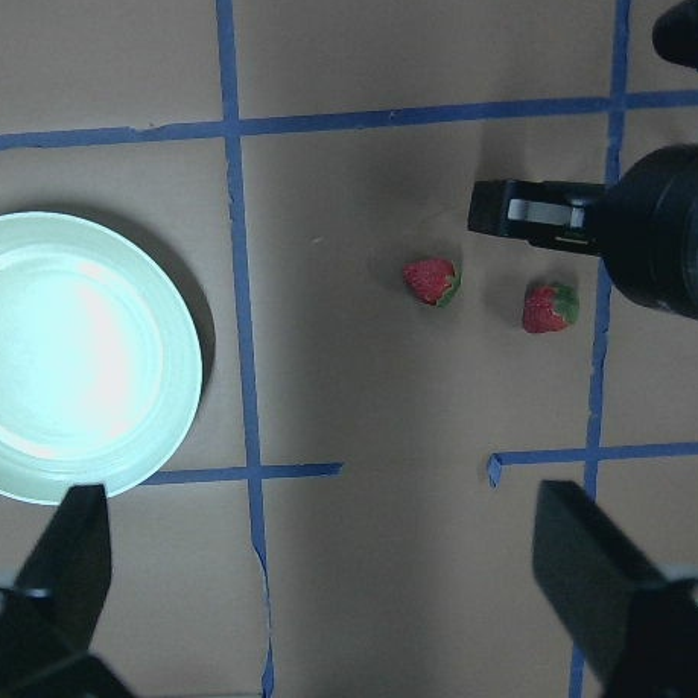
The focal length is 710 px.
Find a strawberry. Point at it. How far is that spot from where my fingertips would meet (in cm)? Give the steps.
Where the fingertips would meet: pixel (320, 502), depth ~ 15.9 cm
Strawberry: pixel (434, 279), depth ~ 44.0 cm
Ahead = object depth - fingertip depth = 44.0 - 15.9 = 28.1 cm
Right of the fingertips ~ 9.1 cm
Down from the fingertips ~ -7.0 cm
Total distance = sqrt(ahead**2 + right**2 + down**2) = sqrt(28.1**2 + 9.1**2 + (-7.0)**2) = 30.4 cm
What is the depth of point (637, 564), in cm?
11.0
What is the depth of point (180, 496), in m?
0.512
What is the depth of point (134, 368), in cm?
47.8
